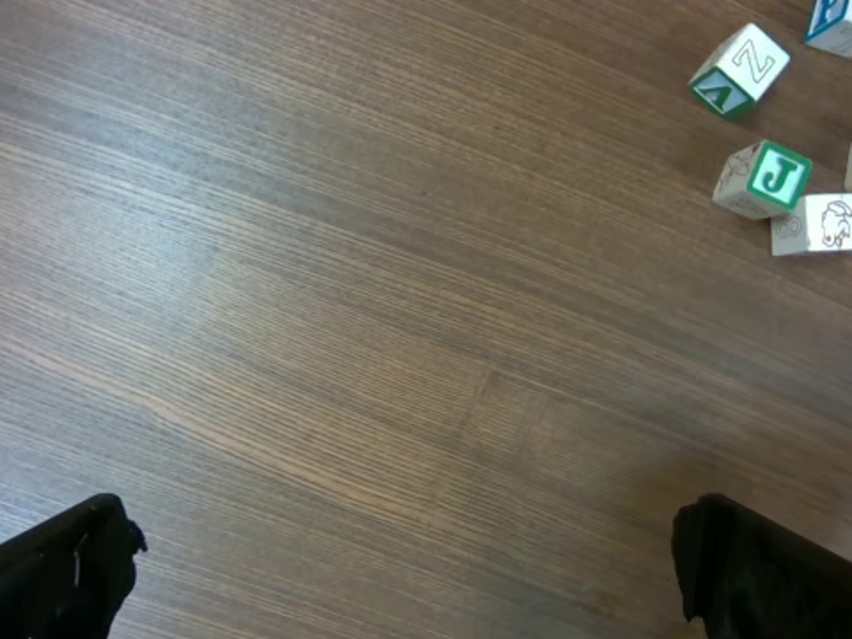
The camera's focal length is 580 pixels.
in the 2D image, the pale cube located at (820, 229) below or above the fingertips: above
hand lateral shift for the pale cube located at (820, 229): right 22.0cm
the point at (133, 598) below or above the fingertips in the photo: below
